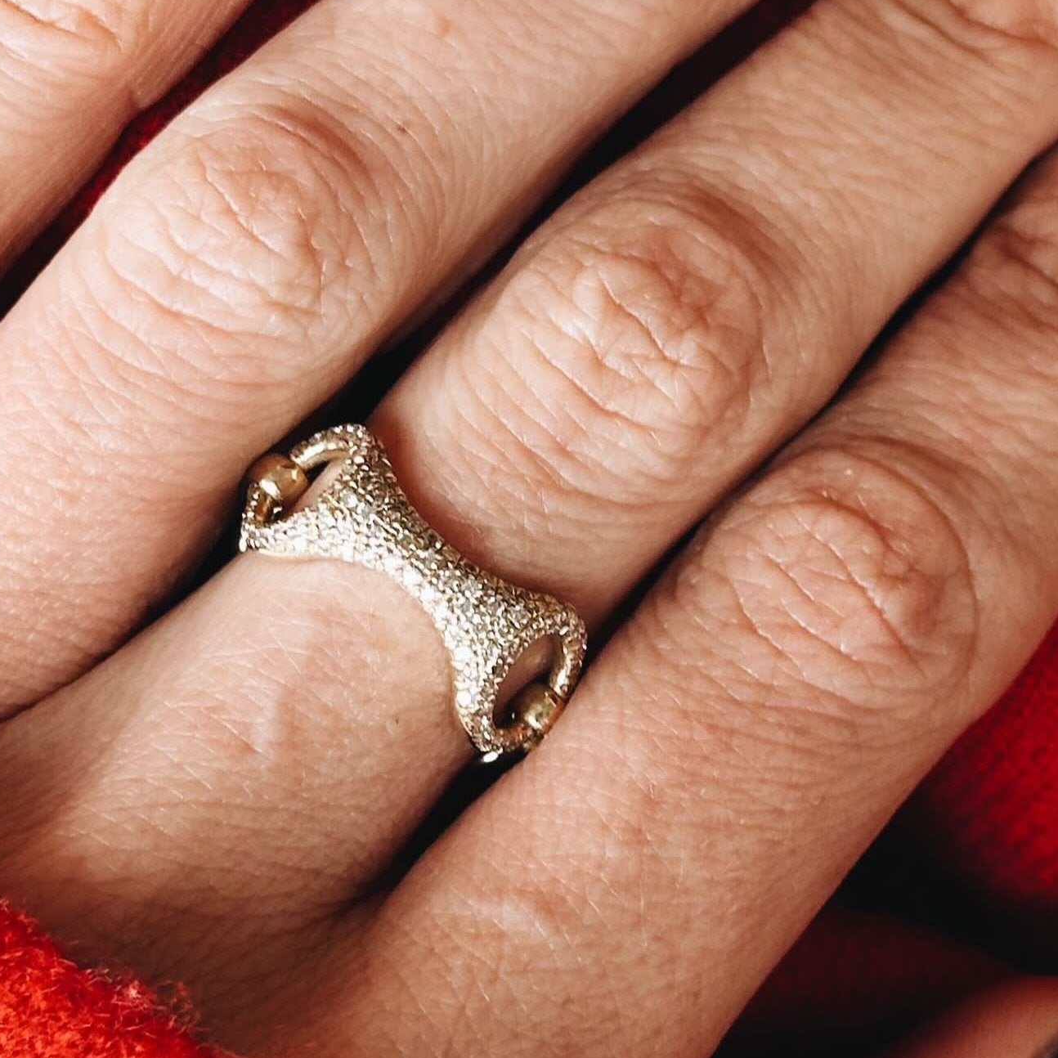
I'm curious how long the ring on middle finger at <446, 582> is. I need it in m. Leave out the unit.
0.020

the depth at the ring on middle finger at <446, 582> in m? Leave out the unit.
0.144

